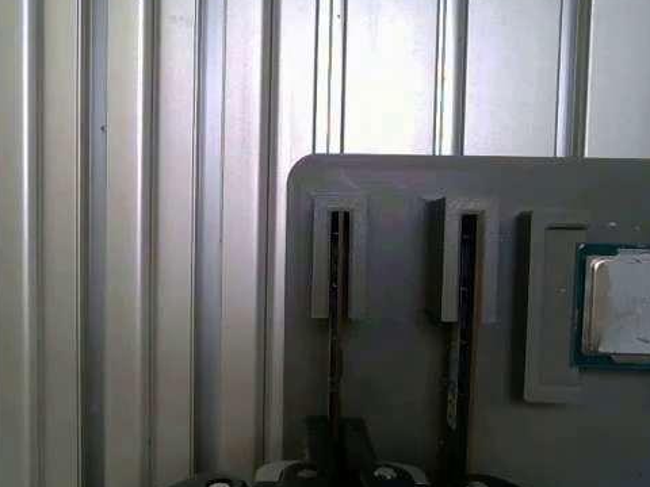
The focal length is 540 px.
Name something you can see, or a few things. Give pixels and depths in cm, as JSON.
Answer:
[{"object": "grey holder", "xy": [568, 479], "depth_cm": 17.2}, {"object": "ram", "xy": [336, 279], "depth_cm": 15.7}, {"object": "processor", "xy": [637, 303], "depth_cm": 15.9}]

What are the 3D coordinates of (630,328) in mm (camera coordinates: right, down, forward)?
(89, 25, 160)

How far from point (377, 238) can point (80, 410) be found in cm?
11.6

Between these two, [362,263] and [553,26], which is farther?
[553,26]

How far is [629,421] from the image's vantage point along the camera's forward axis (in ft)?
0.563

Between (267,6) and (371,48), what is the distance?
0.121ft

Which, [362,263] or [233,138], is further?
[233,138]

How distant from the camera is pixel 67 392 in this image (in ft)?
0.577

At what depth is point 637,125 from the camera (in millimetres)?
178

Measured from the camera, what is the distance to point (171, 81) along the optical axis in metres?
0.177

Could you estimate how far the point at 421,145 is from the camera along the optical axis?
17.7cm

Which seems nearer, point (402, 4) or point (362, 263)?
point (362, 263)

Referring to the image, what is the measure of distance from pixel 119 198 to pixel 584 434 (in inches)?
6.67

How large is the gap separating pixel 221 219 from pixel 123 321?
0.048 meters

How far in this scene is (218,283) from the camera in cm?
17.7

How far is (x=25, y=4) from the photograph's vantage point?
0.577 ft

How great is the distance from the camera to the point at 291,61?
17.7 cm

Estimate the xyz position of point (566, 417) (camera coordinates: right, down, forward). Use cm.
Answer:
(7.7, 5.6, 17.1)
